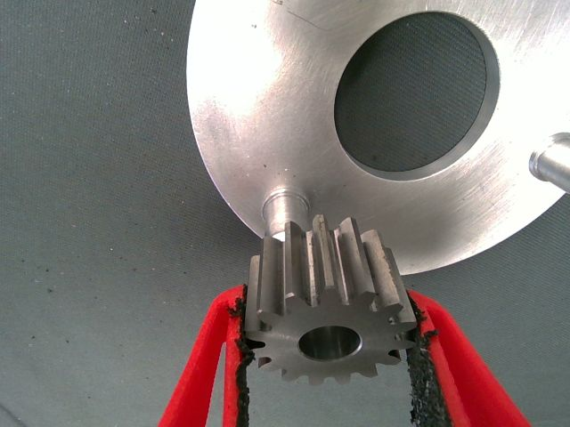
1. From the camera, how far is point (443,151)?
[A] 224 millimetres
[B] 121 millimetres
B
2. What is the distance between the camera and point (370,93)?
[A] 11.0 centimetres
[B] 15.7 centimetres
A
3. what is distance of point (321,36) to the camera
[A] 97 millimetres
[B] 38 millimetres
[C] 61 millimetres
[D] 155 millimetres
A
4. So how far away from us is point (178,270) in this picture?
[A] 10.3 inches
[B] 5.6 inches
B
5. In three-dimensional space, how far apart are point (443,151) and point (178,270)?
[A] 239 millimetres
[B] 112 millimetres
B
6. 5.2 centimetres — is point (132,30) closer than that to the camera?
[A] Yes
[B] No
B
